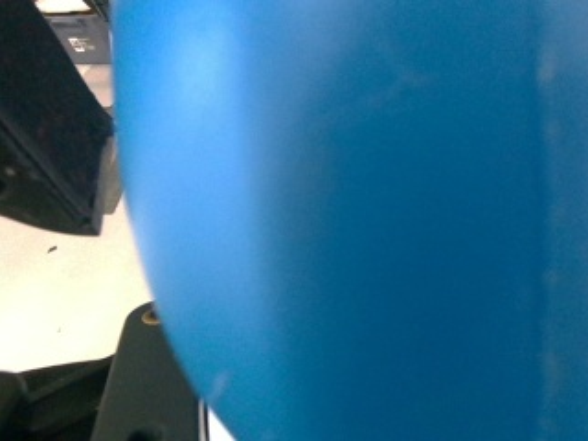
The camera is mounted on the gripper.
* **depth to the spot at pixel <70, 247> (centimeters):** 131.1
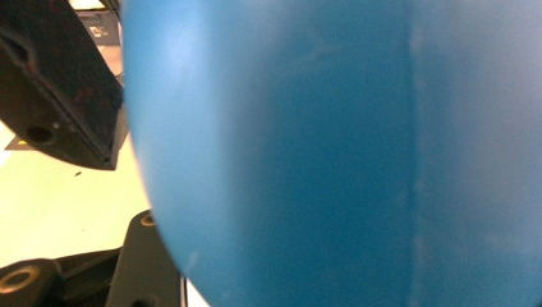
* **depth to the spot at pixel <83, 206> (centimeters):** 112.2
